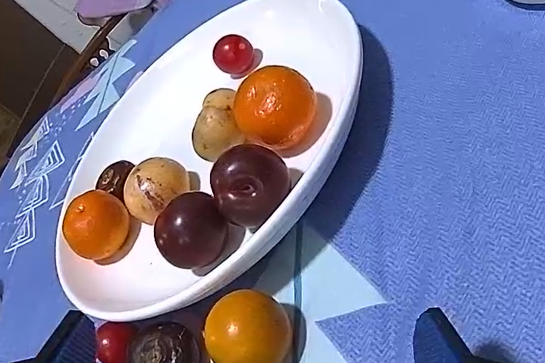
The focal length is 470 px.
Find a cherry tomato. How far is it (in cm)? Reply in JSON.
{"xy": [233, 54], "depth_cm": 32.9}
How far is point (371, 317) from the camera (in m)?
0.18
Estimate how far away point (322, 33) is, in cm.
28.6
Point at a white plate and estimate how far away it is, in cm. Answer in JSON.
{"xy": [315, 30], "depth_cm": 29.4}
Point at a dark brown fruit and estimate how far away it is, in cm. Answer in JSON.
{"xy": [167, 361], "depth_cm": 21.4}
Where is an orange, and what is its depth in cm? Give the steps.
Position in the image: (249, 333)
Edge pixels: (204, 328), (296, 341)
Size in pixels = √((296 − 204)² + (341 − 328)²) = 93 px
True size ≈ 3.9 cm
Depth = focal length × true size ÷ size in pixels = 470 × 3.9 ÷ 93 = 19.7 cm
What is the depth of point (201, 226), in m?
0.23
